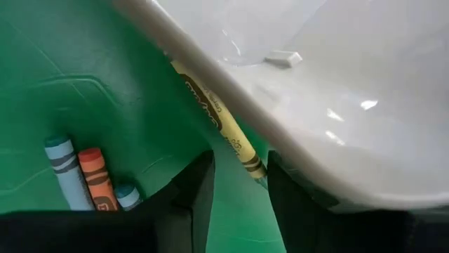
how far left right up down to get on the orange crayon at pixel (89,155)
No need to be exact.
0.07 m to the left and 0.01 m up

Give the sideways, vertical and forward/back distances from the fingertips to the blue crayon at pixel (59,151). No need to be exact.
0.08 m to the left, 0.01 m up and 0.01 m back

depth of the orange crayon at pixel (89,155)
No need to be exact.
0.09 m

